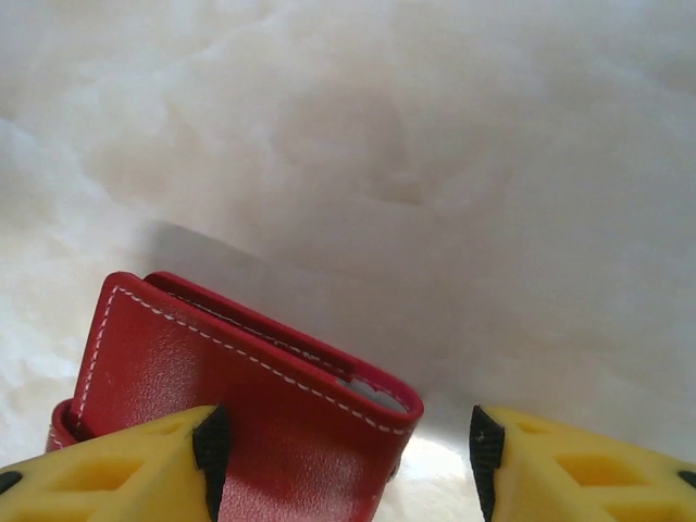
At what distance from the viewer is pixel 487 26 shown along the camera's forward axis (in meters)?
0.082

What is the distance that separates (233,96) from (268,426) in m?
0.074

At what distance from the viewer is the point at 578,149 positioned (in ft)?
0.269

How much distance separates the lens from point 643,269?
83mm

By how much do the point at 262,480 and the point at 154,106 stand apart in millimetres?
90

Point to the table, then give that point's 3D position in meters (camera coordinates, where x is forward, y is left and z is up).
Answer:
(457, 163), at (0.088, -0.022, 0.021)

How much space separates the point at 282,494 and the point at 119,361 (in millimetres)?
48

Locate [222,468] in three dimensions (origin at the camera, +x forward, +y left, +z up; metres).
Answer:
(0.091, 0.027, -0.043)

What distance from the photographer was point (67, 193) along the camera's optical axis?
0.113m

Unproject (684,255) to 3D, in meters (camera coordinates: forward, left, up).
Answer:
(0.080, -0.064, 0.002)

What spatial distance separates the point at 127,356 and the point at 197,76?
0.218ft

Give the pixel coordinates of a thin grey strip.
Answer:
(378,396)

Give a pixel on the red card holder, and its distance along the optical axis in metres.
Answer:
(216, 370), 0.091 metres

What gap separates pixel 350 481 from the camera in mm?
87

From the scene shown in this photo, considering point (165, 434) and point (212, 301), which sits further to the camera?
point (212, 301)

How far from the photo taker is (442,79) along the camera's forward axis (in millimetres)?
86

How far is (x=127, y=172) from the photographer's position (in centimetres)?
10.8

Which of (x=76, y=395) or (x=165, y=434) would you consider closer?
(x=165, y=434)

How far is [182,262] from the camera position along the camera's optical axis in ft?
0.354
